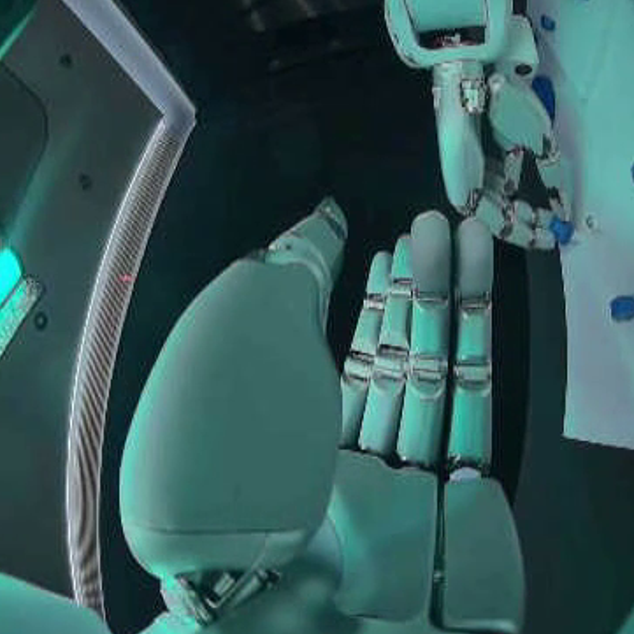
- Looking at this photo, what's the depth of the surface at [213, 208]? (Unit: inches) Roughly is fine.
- 36 inches
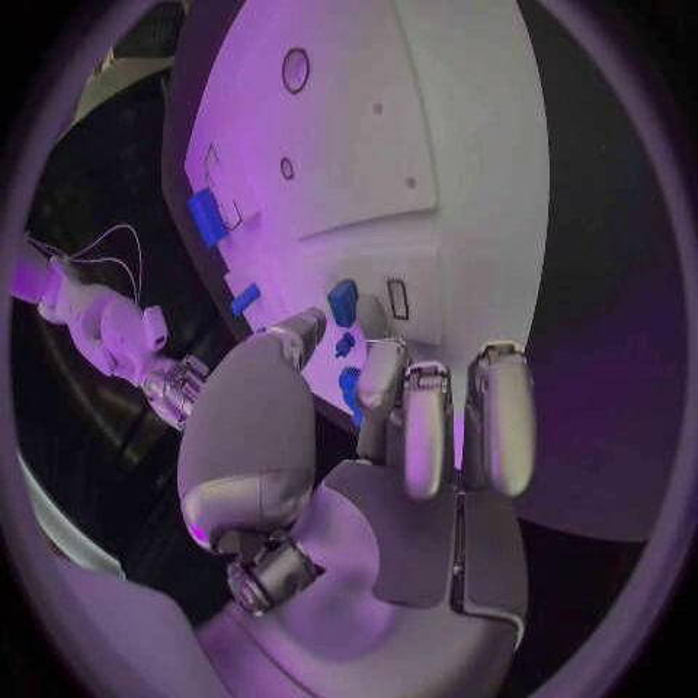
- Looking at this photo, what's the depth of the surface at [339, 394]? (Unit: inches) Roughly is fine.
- 12 inches
